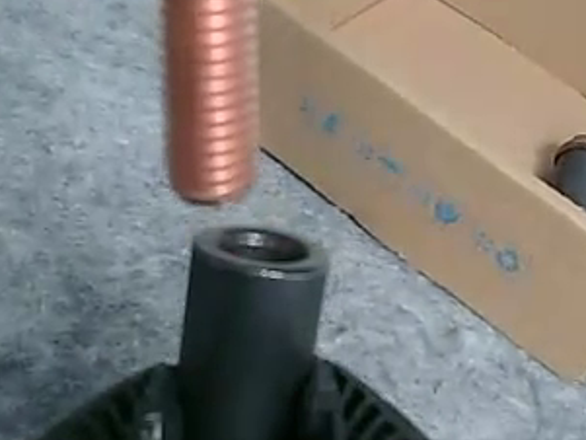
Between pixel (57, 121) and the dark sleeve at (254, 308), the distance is 188 millimetres.
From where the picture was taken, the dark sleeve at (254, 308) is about 105 millimetres away.
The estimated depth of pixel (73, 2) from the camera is 317 millimetres.
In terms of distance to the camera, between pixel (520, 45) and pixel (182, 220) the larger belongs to pixel (520, 45).
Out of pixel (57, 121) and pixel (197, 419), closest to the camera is pixel (197, 419).
